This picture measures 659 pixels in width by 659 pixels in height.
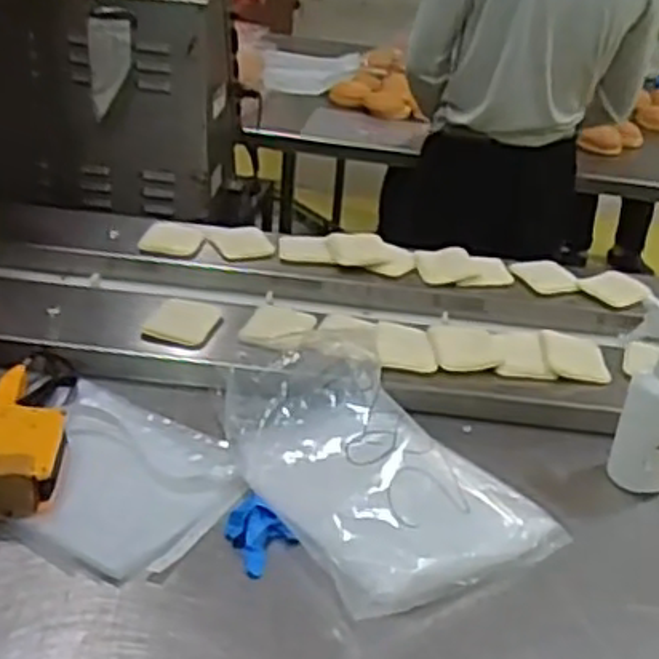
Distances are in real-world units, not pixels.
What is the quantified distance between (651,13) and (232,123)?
80.9 centimetres

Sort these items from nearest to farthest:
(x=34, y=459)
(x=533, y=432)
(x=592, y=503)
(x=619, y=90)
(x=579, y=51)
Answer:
(x=34, y=459), (x=592, y=503), (x=533, y=432), (x=579, y=51), (x=619, y=90)

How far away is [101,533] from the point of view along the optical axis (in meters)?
0.889

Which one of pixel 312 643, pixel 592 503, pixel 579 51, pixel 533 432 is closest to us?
pixel 312 643

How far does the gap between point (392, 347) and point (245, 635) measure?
448mm

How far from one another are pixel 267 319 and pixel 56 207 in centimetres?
54.6

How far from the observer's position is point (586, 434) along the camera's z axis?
1109 millimetres

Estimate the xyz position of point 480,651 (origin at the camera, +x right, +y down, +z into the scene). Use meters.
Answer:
(0.136, 0.290, 0.807)

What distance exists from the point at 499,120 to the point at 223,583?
1.154 meters

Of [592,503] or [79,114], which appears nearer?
[592,503]

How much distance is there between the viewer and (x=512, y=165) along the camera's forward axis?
1.764 metres

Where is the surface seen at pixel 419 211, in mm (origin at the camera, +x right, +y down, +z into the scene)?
(190, -246, 1917)

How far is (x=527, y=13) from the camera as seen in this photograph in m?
1.610

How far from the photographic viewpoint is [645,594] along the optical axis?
0.894 metres

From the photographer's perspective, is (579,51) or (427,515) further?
(579,51)

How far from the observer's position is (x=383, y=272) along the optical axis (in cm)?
137.2

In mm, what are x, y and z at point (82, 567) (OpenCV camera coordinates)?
(-232, 223, 856)

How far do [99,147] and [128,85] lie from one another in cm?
12.5

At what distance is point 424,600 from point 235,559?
7.36 inches

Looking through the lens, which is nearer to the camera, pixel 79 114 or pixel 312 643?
pixel 312 643

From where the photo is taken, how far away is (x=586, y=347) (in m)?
1.192

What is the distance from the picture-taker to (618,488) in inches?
40.24

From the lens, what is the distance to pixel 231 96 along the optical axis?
1.586m
